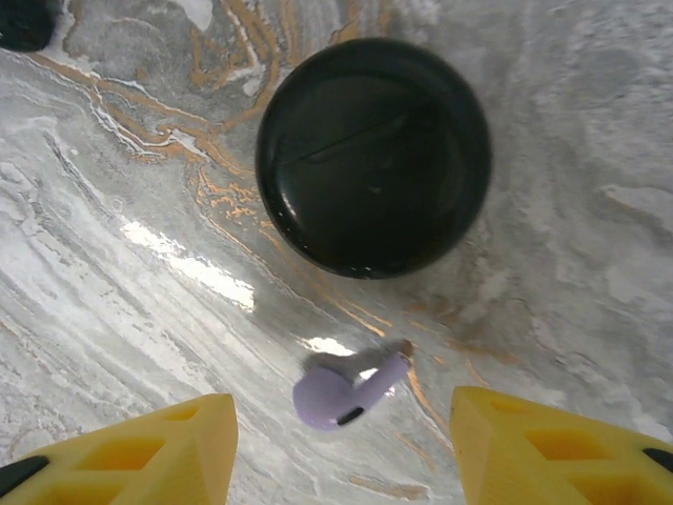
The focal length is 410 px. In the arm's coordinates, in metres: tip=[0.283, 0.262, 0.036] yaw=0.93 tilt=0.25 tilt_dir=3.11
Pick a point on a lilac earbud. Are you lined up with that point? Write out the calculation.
Lilac earbud: at (328, 402)
Where the gripper would land: (352, 361)
Error right in the picture ~ -0.006 m
Error up in the picture ~ -0.011 m
Picture right, in the arm's axes = (cos(yaw), sin(yaw)) = (cos(0.93), sin(0.93)) = (0.598, 0.802)
Picture up, in the arm's axes = (-sin(yaw), cos(yaw)) = (-0.802, 0.598)
Move = error right * picture right + error up * picture up = -0.006 * (0.598, 0.802) + (-0.011) * (-0.802, 0.598) = (0.005, -0.011) m
Goal = tip + move = (0.283, 0.262) + (0.005, -0.011) = (0.288, 0.251) m
Length of the move = sqrt(0.005**2 + (-0.011)**2) = 0.012 m
Lined up (within 0.02 m)? 0.012 < 0.02, so yes
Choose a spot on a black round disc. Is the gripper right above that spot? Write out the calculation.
Black round disc: at (372, 162)
Where the gripper would land: (352, 361)
Error right in the picture ~ 0.007 m
Error up in the picture ~ 0.055 m
Picture right, in the arm's axes = (cos(yaw), sin(yaw)) = (cos(0.93), sin(0.93)) = (0.598, 0.802)
Picture up, in the arm's axes = (-sin(yaw), cos(yaw)) = (-0.802, 0.598)
Move = error right * picture right + error up * picture up = 0.007 * (0.598, 0.802) + 0.055 * (-0.802, 0.598) = (-0.040, 0.039) m
Goal = tip + move = (0.283, 0.262) + (-0.040, 0.039) = (0.243, 0.301) m
Length of the move = sqrt((-0.040)**2 + 0.039**2) = 0.056 m
Lined up (within 0.02 m)? 0.056 >= 0.02, so no
